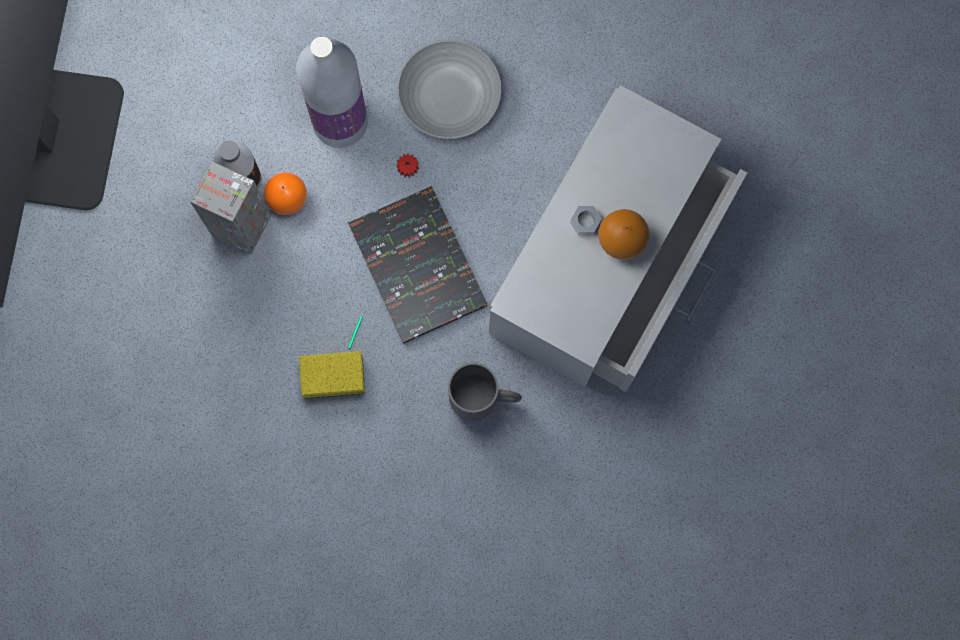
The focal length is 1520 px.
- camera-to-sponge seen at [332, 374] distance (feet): 7.5
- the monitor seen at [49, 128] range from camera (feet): 7.7
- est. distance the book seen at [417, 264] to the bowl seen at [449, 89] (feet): 1.0
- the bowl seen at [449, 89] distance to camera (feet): 7.9
